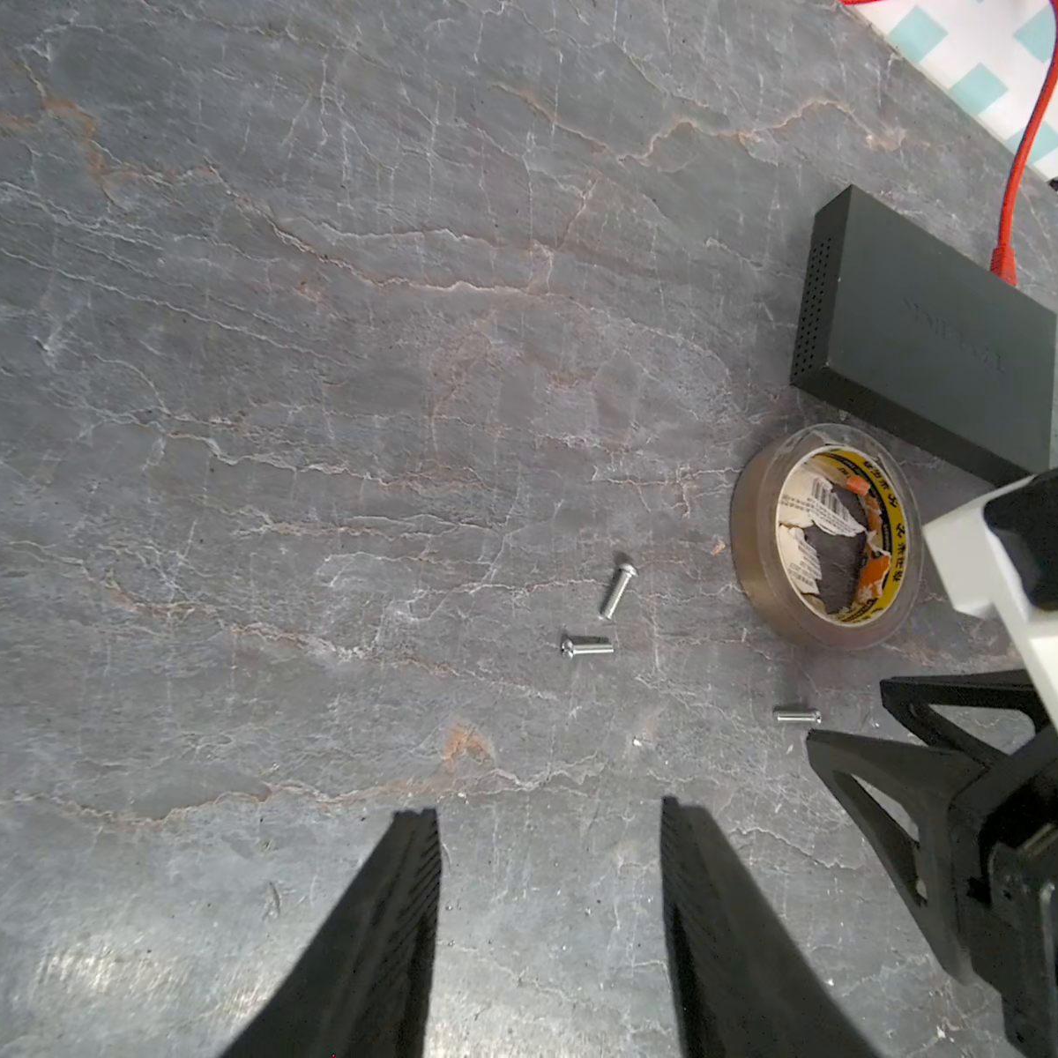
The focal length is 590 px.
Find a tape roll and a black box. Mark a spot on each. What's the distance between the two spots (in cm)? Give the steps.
Tape roll: at (794, 509), depth ~ 28.0 cm
Black box: at (924, 346), depth ~ 30.5 cm
Offset in the image plane ~ 11.1 cm
Depth offset = 30.5 - 28.0 = 2.5 cm
Total distance = sqrt(offset in the image plane**2 + depth offset**2) = sqrt(11.1**2 + 2.5**2) = 11.4 cm
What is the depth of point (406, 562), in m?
0.227
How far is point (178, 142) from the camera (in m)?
0.220
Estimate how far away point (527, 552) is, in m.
0.244
